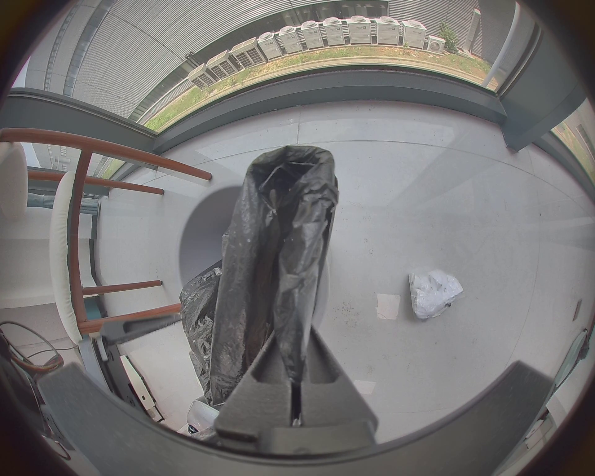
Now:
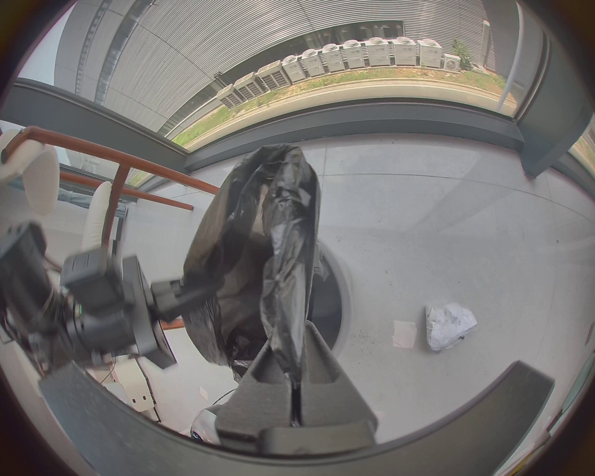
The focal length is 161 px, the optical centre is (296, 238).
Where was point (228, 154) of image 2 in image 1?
[198, 131]
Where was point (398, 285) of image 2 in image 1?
[379, 254]
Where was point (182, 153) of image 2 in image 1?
[150, 135]
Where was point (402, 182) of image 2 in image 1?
[380, 149]
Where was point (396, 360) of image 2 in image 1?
[382, 331]
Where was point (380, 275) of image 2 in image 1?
[360, 243]
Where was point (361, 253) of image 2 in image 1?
[339, 222]
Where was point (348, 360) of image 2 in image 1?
[334, 333]
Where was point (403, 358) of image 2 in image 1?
[388, 328]
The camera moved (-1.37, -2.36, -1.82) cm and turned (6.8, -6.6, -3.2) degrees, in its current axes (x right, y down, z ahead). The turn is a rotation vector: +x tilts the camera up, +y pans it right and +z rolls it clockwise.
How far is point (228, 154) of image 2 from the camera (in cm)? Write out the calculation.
Same point in image 1: (198, 131)
Lens distortion: too large to triangulate
Estimated depth: about 61.0 cm
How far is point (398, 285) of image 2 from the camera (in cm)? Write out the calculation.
Same point in image 1: (379, 254)
Lens distortion: too large to triangulate
Estimated depth: about 32.8 cm
